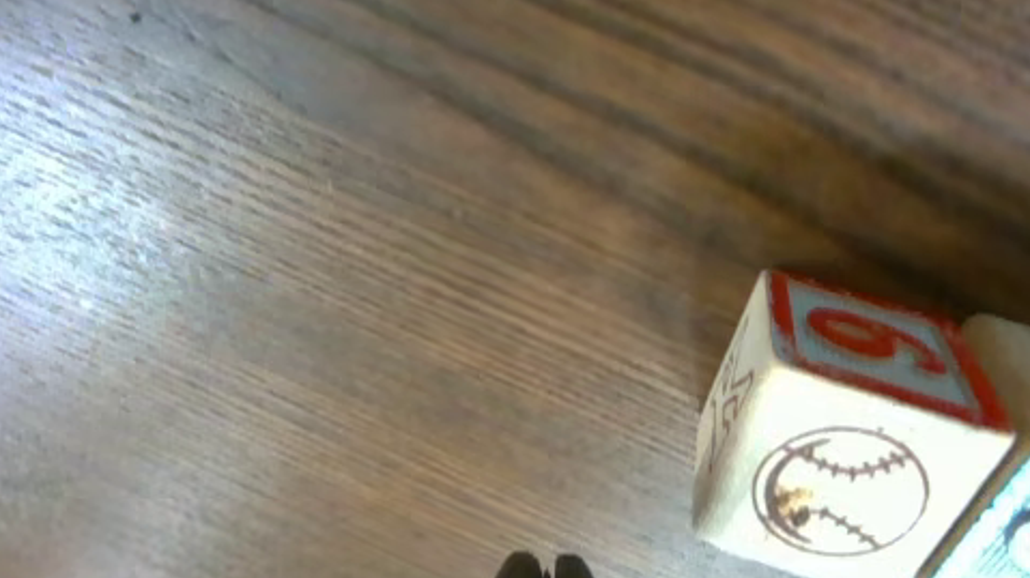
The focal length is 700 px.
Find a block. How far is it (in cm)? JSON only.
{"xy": [852, 430], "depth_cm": 8.2}
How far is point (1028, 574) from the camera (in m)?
0.086
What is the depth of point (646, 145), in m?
0.102
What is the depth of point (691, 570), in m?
0.140
